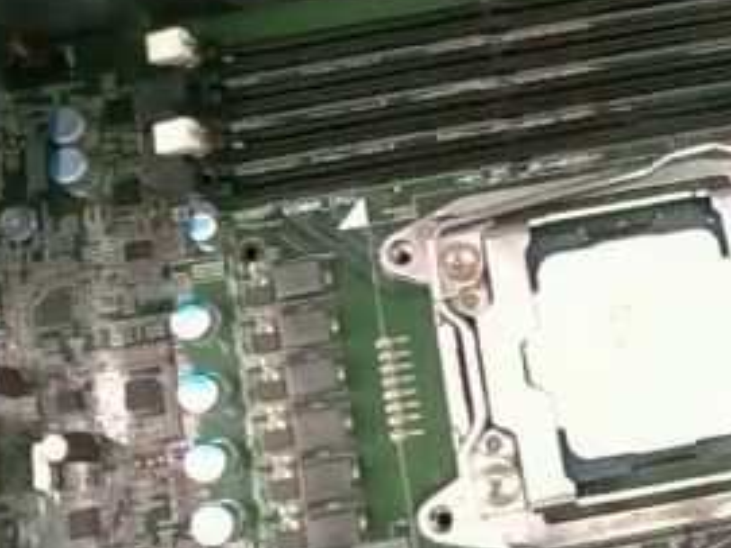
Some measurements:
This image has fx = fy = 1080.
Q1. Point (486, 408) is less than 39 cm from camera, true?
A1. Yes

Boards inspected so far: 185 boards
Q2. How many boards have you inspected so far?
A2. 185 boards

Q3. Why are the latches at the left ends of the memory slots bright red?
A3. The latches I can see at the left ends of the slots are white, not red.

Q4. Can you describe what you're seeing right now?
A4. I see a close-up of a green circuit board with a processor in a metal frame on the right, long dark memory slots along the top, and many small electronic components on the left.

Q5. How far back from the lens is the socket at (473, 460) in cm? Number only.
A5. 22.2

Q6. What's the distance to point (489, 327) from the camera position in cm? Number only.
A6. 22.4

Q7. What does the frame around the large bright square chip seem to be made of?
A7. Silvery metal

